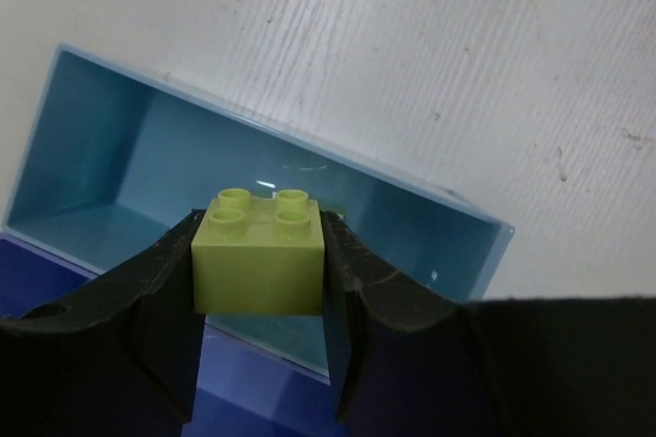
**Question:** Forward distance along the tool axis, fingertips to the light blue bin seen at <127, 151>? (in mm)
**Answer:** 75 millimetres

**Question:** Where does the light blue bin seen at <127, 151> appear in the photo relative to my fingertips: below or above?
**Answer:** above

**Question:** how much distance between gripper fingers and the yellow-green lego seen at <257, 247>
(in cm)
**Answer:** 4.0 centimetres

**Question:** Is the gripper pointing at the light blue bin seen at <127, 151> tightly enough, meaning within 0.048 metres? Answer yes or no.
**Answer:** no

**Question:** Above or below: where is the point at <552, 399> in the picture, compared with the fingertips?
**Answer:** below

